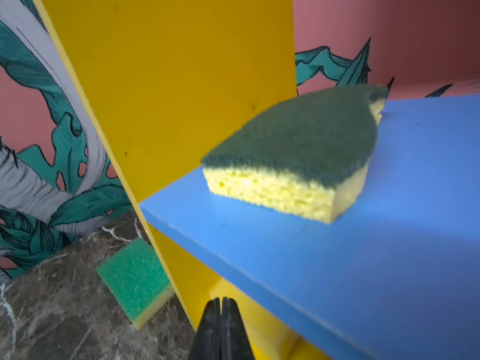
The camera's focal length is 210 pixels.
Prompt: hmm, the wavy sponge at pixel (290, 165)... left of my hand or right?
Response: right

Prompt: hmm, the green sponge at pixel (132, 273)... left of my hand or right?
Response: left

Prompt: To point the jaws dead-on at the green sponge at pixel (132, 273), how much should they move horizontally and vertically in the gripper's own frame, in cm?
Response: left: 10.7 and down: 11.6

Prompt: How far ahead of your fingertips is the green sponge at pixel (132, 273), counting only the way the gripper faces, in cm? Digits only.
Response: 13.0

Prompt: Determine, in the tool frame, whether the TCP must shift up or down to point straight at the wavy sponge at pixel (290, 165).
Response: up

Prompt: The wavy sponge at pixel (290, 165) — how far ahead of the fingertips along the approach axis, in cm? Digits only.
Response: 1.0

